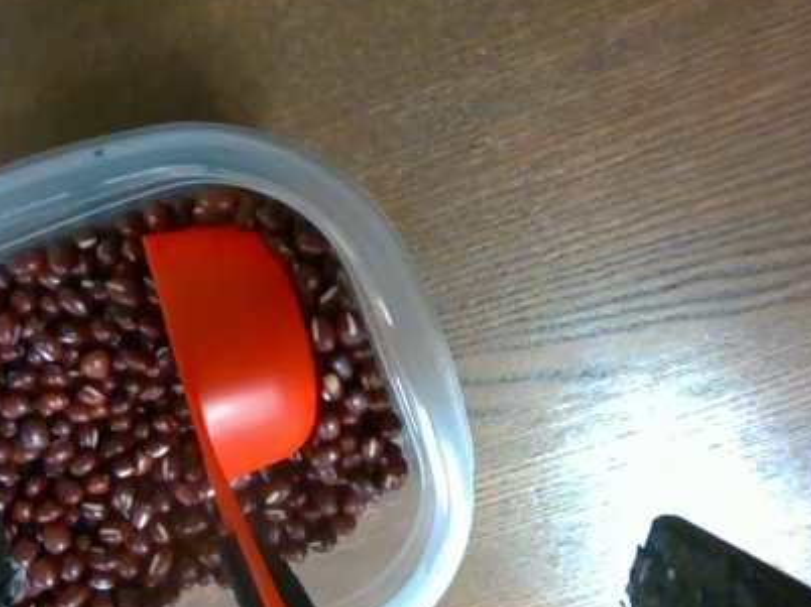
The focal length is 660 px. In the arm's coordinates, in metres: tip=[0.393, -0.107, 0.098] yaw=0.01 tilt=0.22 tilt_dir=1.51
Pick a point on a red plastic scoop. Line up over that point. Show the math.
Red plastic scoop: pixel (237, 325)
Where the gripper would land: (327, 399)
Gap right in the image ≈ -0.019 m
Gap up in the image ≈ 0.019 m
Image right, in the arm's axes = (cos(yaw), sin(yaw)) = (cos(0.01), sin(0.01)) = (1.000, 0.010)
Image up, in the arm's axes = (-sin(yaw), cos(yaw)) = (-0.010, 1.000)
Move = gap right × image right + gap up × image up = -0.019 × (1.000, 0.010) + 0.019 × (-0.010, 1.000) = (-0.019, 0.019) m
Goal = tip + move = (0.393, -0.107) + (-0.019, 0.019) = (0.374, -0.088) m
Distance to move = √((-0.019)² + 0.019²) = 0.027 m
Lined up already (within 0.02 m)? 0.027 ≥ 0.02, so no
